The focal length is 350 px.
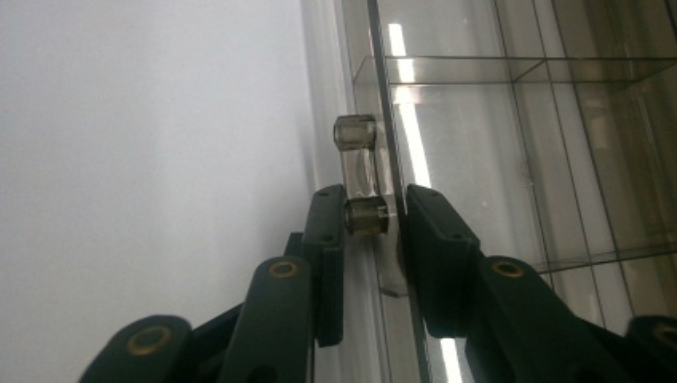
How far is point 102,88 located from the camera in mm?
108

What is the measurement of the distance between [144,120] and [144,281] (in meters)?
0.05

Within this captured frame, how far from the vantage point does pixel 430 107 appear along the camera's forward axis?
0.13 meters

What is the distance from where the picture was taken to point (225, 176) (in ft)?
0.37

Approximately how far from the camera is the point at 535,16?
15.2cm

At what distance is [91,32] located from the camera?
0.11 meters

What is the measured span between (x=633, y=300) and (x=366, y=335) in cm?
9.1

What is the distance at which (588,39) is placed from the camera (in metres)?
0.15

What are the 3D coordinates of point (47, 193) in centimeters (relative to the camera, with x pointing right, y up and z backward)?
(-8.4, -0.1, -10.0)

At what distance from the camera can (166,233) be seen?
0.10m

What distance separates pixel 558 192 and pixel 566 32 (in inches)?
2.94

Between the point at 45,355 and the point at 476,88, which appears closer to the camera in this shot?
the point at 45,355

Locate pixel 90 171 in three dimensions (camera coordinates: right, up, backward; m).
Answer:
(-0.074, 0.006, -0.103)

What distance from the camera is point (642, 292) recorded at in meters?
0.12

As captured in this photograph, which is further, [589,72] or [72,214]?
[589,72]

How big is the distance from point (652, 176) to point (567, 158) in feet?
0.09

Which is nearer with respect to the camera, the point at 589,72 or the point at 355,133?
the point at 355,133
